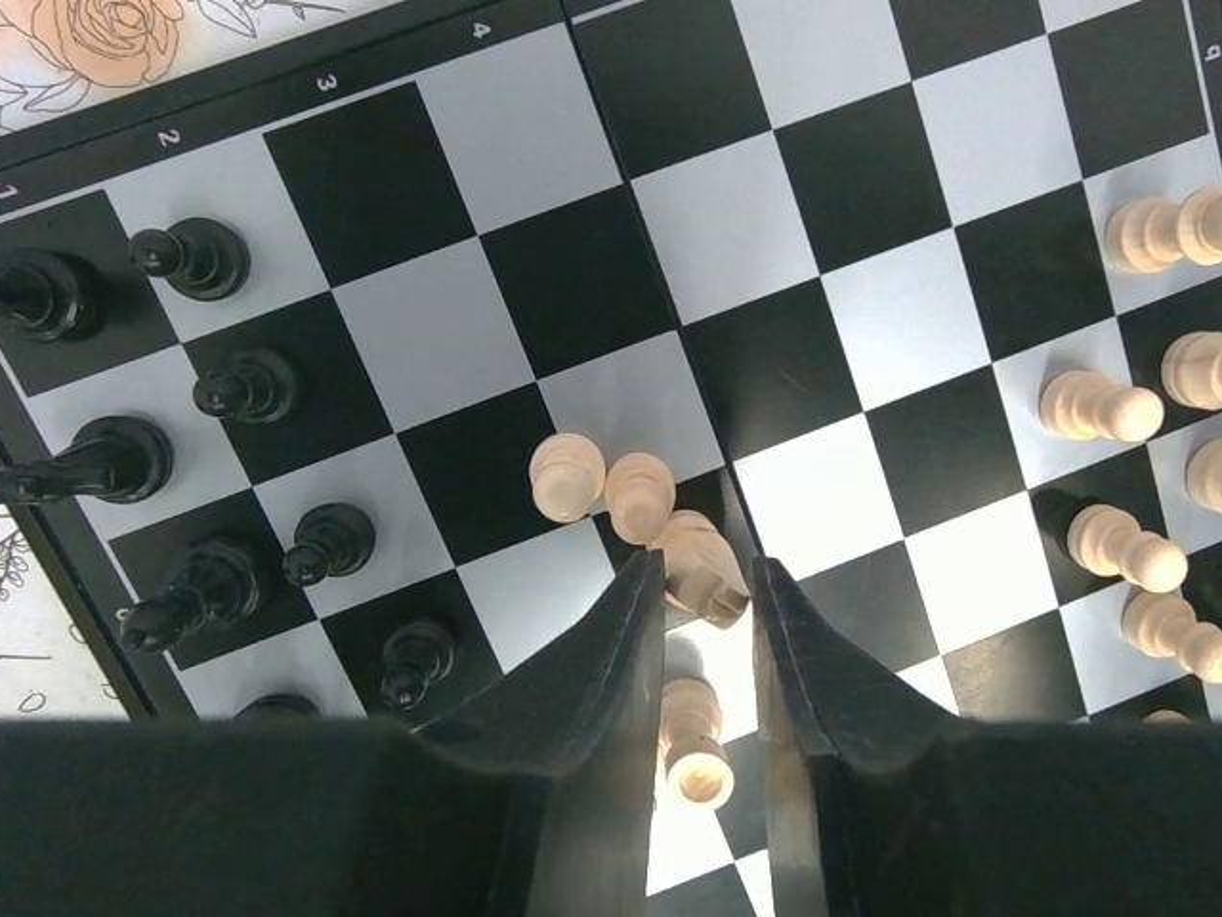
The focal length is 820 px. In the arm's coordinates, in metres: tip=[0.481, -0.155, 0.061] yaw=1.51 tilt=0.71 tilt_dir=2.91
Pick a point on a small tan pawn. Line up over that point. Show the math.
Small tan pawn: pixel (1116, 549)
Going straight down, the gripper lands at: (703, 552)
Offset right in the picture ≈ 0.093 m
Offset up in the picture ≈ -0.005 m
Picture right, in the arm's axes = (cos(yaw), sin(yaw)) = (cos(1.51), sin(1.51)) = (0.061, 0.998)
Picture up, in the arm's axes = (-sin(yaw), cos(yaw)) = (-0.998, 0.061)
Move = offset right × picture right + offset up × picture up = 0.093 × (0.061, 0.998) + (-0.005) × (-0.998, 0.061) = (0.011, 0.093) m
New position = tip + move = (0.481, -0.155) + (0.011, 0.093) = (0.492, -0.062) m
Distance to move = √(0.011² + 0.093²) = 0.094 m
Lined up to begin with (within 0.02 m)? 0.094 ≥ 0.02, so no
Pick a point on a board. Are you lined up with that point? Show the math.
Board: pixel (694, 230)
Going straight down, the gripper lands at: (703, 552)
Offset right in the picture ≈ 0.001 m
Offset up in the picture ≈ 0.063 m
Picture right, in the arm's axes = (cos(yaw), sin(yaw)) = (cos(1.51), sin(1.51)) = (0.061, 0.998)
Picture up, in the arm's axes = (-sin(yaw), cos(yaw)) = (-0.998, 0.061)
Move = offset right × picture right + offset up × picture up = 0.001 × (0.061, 0.998) + 0.063 × (-0.998, 0.061) = (-0.063, 0.005) m
New position = tip + move = (0.481, -0.155) + (-0.063, 0.005) = (0.418, -0.150) m
Distance to move = √((-0.063)² + 0.005²) = 0.063 m
Lined up (within 0.02 m)? 0.063 ≥ 0.02, so no
